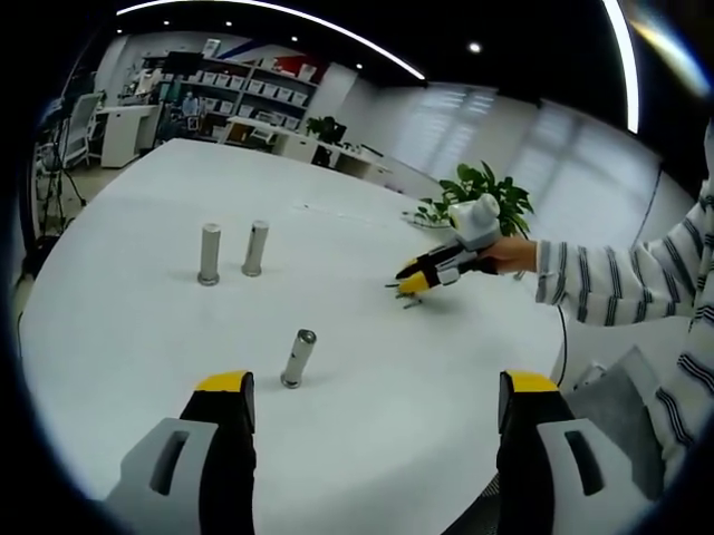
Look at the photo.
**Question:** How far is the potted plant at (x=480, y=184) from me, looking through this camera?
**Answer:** I'd estimate 0.818 metres.

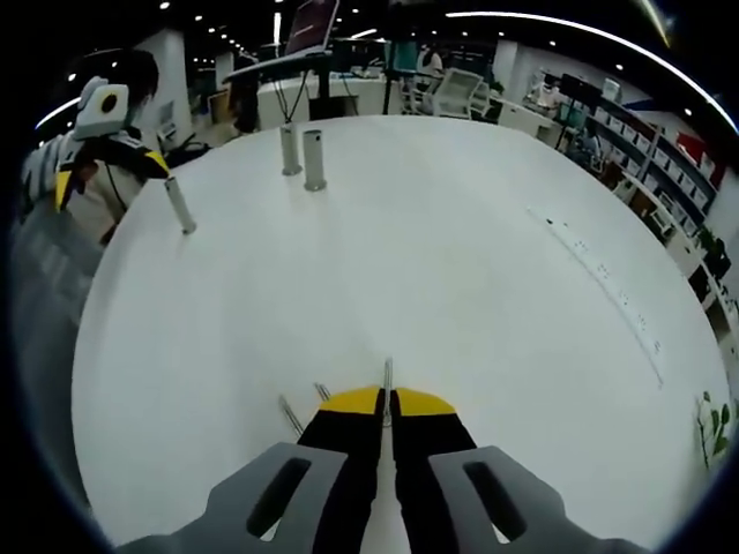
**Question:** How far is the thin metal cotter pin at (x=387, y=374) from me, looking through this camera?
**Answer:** I'd estimate 0.126 metres.

